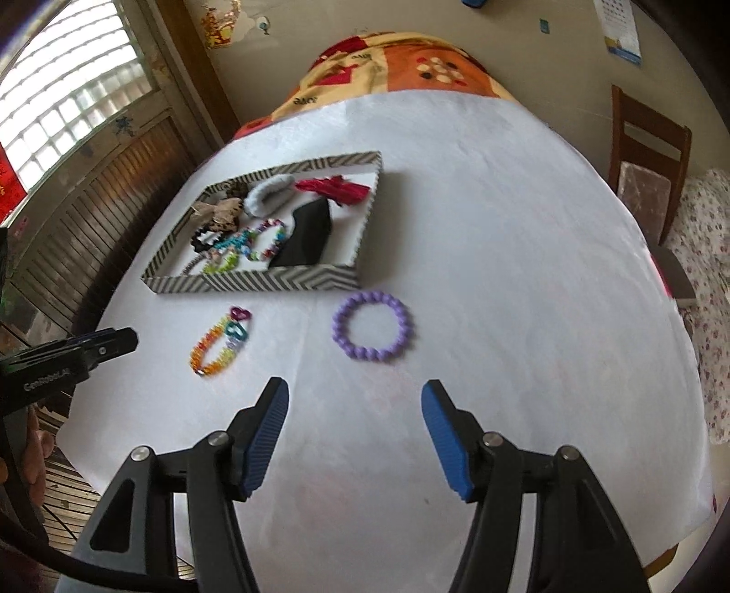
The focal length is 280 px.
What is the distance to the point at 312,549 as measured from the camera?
14.7 centimetres

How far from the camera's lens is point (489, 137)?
1.197 feet

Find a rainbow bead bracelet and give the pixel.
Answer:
(220, 341)

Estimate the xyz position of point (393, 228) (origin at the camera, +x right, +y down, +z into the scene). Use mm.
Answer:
(45, -92, 301)

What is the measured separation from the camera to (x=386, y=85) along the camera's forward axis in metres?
0.429

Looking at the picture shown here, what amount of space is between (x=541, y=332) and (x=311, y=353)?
201 mm

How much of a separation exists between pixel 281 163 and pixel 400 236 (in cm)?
30.9

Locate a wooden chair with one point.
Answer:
[647,154]

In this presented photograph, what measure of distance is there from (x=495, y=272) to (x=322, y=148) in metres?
0.368

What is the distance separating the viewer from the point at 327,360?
231 millimetres

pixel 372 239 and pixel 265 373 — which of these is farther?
pixel 372 239

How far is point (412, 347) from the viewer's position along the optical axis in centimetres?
22.1

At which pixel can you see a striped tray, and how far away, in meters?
(256, 283), 0.277 meters

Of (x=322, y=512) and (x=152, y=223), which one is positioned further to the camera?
(x=152, y=223)

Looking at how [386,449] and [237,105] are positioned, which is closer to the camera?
[386,449]

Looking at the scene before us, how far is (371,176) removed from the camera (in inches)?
14.57

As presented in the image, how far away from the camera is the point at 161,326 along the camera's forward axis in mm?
307

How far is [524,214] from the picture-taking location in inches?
10.79

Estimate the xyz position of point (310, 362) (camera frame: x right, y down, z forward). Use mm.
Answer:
(-36, 43, 233)

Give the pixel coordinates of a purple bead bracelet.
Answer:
(373, 326)

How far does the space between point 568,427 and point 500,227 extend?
217 millimetres
